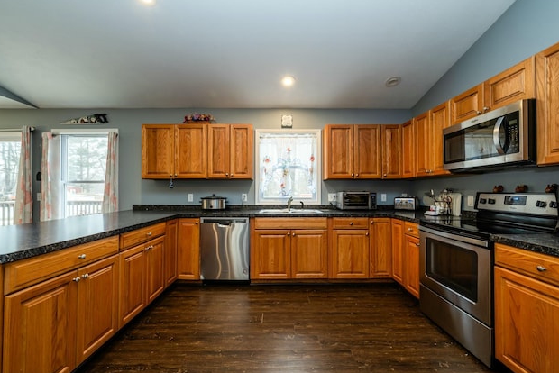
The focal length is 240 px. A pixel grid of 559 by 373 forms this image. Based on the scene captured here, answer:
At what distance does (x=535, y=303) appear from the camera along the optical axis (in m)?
1.37

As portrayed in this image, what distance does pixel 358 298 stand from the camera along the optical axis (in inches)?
106

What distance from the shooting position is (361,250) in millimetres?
3032

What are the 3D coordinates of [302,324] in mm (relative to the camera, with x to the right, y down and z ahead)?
(202, 1224, 2143)

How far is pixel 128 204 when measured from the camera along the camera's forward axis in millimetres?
3669

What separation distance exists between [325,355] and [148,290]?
1.70 meters

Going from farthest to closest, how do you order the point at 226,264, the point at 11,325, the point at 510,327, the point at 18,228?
the point at 226,264 > the point at 18,228 > the point at 510,327 > the point at 11,325

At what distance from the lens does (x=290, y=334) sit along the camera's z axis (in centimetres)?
199

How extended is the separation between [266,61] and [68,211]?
3.65m

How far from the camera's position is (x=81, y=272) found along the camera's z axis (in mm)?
1519

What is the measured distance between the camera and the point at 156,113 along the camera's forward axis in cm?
370

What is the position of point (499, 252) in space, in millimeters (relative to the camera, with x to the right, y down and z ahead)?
(1427, 429, 1576)

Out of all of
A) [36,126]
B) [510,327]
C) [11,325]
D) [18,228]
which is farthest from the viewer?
[36,126]

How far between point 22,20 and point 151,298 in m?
2.96

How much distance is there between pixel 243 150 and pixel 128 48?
1.68m

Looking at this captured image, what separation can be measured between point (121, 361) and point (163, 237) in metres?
1.21

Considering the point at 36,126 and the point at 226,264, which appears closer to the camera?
the point at 226,264

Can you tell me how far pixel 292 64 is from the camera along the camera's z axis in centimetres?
287

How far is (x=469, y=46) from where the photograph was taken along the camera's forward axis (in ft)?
8.67

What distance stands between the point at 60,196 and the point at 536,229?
216 inches

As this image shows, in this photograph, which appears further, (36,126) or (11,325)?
(36,126)

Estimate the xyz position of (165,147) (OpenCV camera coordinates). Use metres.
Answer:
(-1.58, -0.54, 3.34)

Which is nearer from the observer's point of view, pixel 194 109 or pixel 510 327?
pixel 510 327
